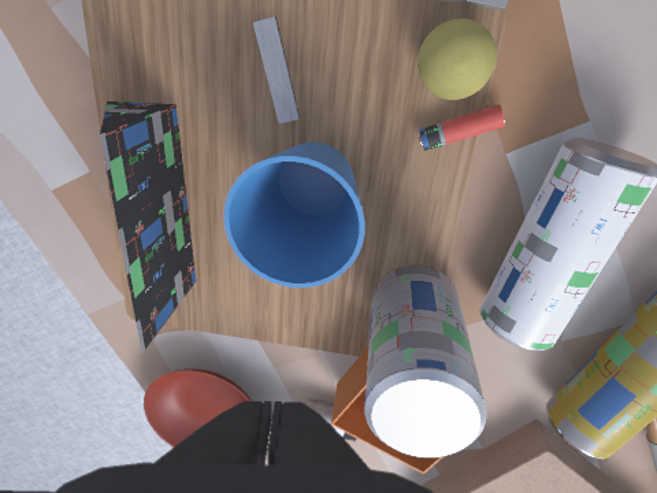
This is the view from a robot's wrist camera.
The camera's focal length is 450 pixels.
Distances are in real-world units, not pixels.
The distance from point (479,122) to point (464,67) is 0.048 m.
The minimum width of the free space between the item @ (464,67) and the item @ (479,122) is 0.016 m.
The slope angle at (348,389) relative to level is 90 deg.
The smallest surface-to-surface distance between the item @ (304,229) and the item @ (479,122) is 0.047 m.
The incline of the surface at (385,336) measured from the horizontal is 90 deg.
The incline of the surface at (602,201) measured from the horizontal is 10 deg.
